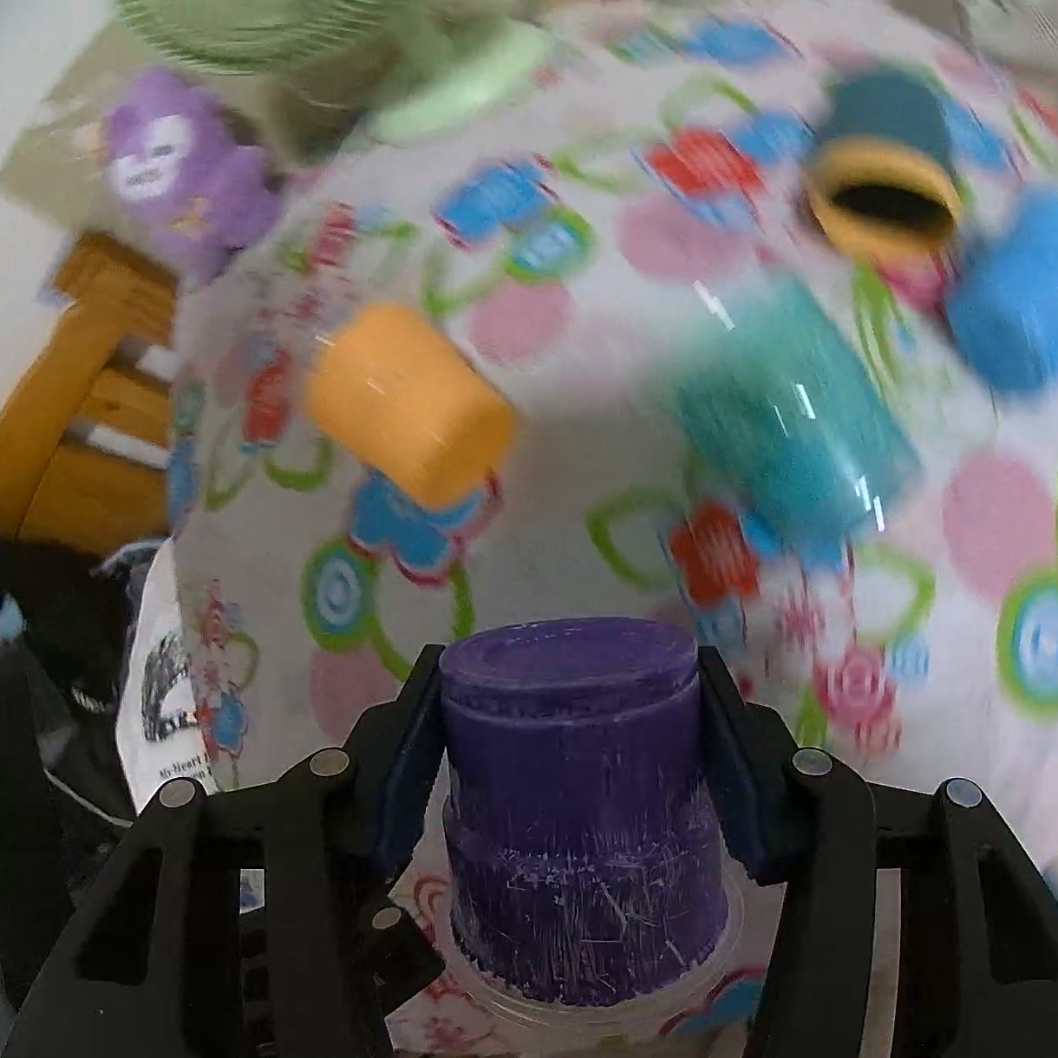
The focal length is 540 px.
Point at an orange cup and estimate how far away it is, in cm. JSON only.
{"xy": [392, 390], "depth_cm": 18.9}
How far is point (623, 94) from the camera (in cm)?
26.8
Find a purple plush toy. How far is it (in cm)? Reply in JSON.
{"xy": [209, 191], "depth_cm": 31.1}
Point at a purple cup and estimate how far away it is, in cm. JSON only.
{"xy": [580, 825], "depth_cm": 8.1}
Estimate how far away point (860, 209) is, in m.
0.188
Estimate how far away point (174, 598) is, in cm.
48.2
